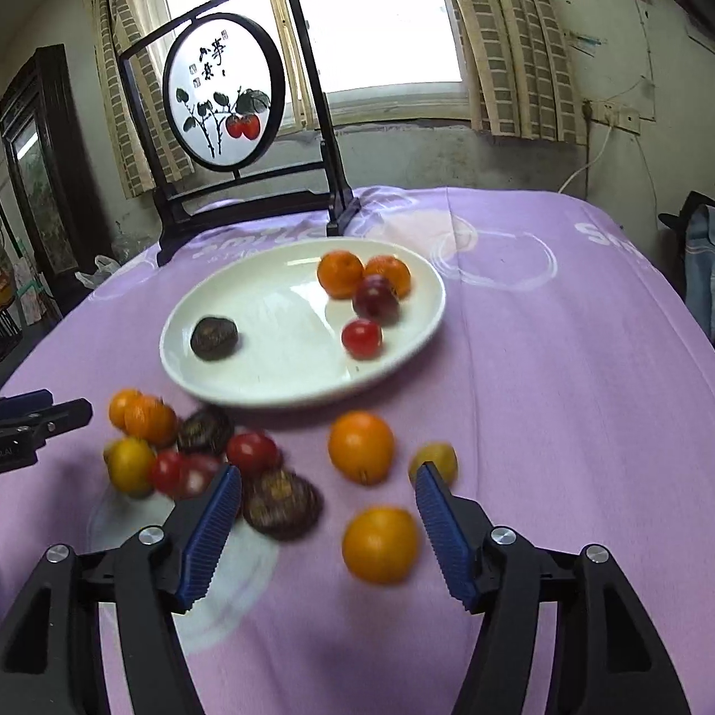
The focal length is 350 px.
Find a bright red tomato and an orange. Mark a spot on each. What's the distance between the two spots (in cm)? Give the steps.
Bright red tomato: at (362, 336), depth ~ 24.7 cm
Orange: at (362, 442), depth ~ 17.8 cm
Offset in the image plane ~ 6.4 cm
Depth offset = 24.7 - 17.8 = 6.9 cm
Straight-line distance = sqrt(offset in the image plane**2 + depth offset**2) = sqrt(6.4**2 + 6.9**2) = 9.4 cm
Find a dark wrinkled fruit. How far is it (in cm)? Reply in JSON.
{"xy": [214, 339], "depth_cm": 27.9}
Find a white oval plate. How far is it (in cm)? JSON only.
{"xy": [291, 359], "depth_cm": 27.6}
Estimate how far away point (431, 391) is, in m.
0.23
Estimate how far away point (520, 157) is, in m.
0.77
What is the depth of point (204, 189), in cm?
51.6
